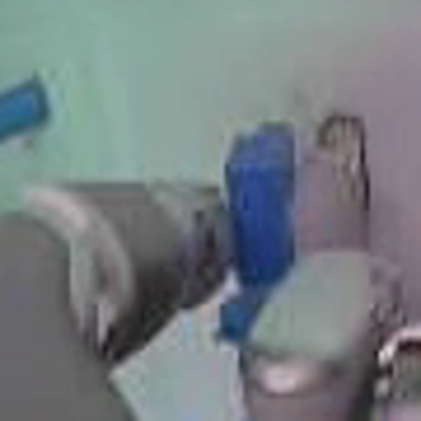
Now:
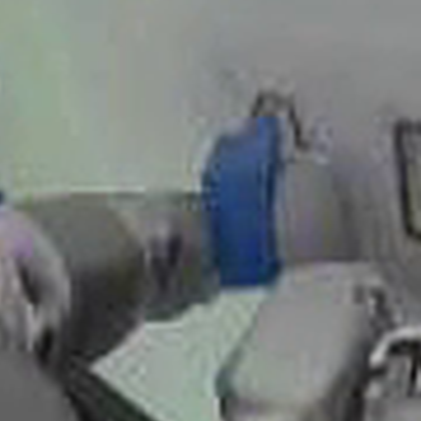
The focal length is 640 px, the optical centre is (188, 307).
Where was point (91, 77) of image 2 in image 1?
[153, 107]
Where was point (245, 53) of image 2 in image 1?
[318, 75]
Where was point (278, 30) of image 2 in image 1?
[355, 52]
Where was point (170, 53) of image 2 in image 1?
[242, 80]
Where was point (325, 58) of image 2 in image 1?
[399, 77]
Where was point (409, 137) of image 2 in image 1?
out of view
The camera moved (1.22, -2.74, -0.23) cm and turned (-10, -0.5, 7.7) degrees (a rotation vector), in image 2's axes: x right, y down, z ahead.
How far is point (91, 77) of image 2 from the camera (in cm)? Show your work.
Match in image 1: (153, 107)
Lens distortion: too large to triangulate
Estimated depth ≈ 19.9 cm
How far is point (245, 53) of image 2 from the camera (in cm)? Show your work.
Match in image 1: (318, 75)
Lens distortion: too large to triangulate
Estimated depth ≈ 14.0 cm
